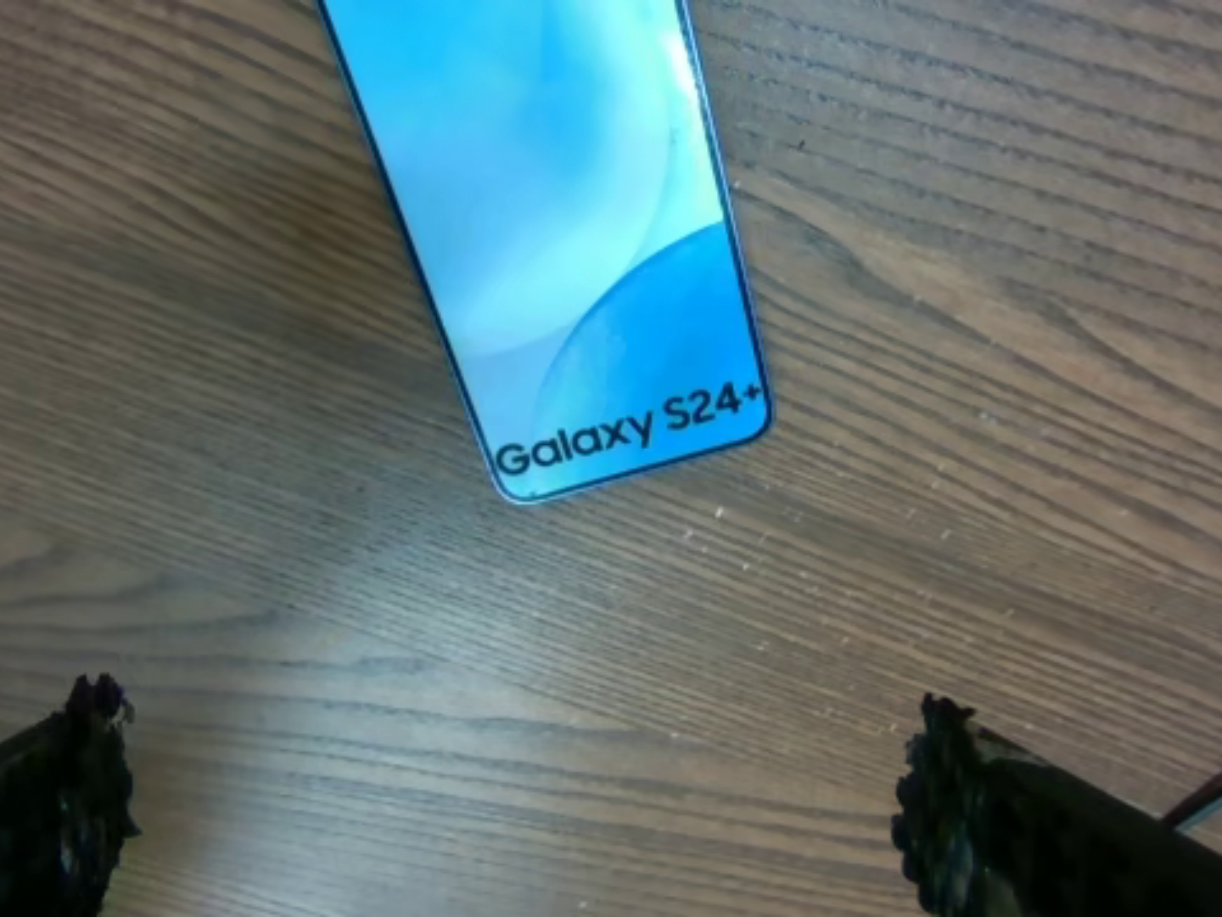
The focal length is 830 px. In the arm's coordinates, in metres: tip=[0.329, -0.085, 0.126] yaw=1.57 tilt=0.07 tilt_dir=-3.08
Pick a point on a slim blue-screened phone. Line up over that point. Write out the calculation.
Slim blue-screened phone: at (563, 230)
Going straight down, the gripper lands at: (526, 404)
Gap right in the picture ~ 0.008 m
Gap up in the picture ~ 0.043 m
Picture right, in the arm's axes = (cos(yaw), sin(yaw)) = (cos(1.57), sin(1.57)) = (0.001, 1.000)
Picture up, in the arm's axes = (-sin(yaw), cos(yaw)) = (-1.000, 0.001)
Move = gap right * picture right + gap up * picture up = 0.008 * (0.001, 1.000) + 0.043 * (-1.000, 0.001) = (-0.043, 0.008) m
New position = tip + move = (0.329, -0.085) + (-0.043, 0.008) = (0.286, -0.077) m
Distance to move = sqrt((-0.043)**2 + 0.008**2) = 0.044 m
Lined up before moving (within 0.02 m)? 0.044 >= 0.02, so no
